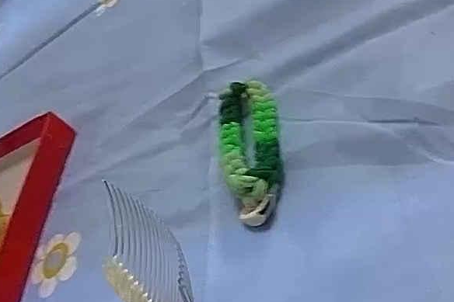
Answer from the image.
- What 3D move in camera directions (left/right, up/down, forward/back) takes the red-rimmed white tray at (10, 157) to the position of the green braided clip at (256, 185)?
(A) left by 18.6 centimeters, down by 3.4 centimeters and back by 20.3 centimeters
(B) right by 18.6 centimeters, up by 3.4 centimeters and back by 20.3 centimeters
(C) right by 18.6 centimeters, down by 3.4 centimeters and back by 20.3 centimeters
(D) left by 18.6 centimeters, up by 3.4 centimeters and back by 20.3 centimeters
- (C)
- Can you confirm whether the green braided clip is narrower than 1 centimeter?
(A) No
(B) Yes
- (A)
